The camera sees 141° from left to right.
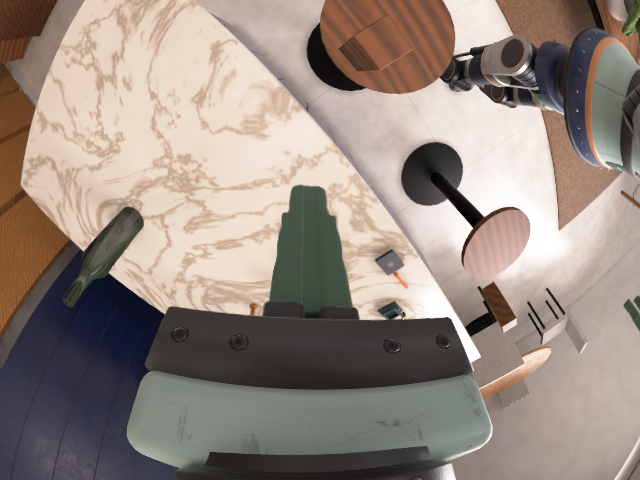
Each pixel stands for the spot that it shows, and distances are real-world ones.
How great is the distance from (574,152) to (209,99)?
2557mm

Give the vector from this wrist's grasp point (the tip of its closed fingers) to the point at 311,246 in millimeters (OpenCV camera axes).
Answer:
(4, 30, -58)

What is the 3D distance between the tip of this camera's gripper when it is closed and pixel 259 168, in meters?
0.384

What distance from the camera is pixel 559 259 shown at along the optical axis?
2.076m

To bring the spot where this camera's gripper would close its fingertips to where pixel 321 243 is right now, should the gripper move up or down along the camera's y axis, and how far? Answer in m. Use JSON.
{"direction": "down", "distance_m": 0.029}

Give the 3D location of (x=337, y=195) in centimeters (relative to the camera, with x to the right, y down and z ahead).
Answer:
(3.8, -9.6, 55.6)

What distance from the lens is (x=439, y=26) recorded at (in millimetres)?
459

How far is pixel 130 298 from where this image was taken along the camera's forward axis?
116.9 centimetres

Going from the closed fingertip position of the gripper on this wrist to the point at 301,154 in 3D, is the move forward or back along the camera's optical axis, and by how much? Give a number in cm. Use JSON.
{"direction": "forward", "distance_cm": 33.3}

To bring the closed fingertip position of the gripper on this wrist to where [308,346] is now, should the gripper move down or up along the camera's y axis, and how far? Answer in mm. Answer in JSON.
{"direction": "down", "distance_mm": 52}

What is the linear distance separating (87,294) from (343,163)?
1.395m

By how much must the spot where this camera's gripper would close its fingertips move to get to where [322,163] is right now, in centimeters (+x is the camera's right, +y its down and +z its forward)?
(1.3, -12.8, 34.6)

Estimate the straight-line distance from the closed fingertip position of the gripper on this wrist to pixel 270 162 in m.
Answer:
0.375

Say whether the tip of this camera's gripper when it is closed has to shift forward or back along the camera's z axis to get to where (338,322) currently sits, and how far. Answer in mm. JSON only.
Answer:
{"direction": "back", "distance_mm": 102}

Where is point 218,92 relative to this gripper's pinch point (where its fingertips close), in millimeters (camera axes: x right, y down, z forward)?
(-185, -252, 246)

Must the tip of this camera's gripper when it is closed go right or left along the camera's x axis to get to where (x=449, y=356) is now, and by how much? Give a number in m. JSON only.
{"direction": "right", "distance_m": 0.041}

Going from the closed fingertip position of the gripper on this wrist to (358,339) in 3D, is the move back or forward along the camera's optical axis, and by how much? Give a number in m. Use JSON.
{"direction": "back", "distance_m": 0.106}

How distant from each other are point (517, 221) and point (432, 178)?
692mm

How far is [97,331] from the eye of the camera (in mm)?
898

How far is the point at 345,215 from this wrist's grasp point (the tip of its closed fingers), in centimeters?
42.7
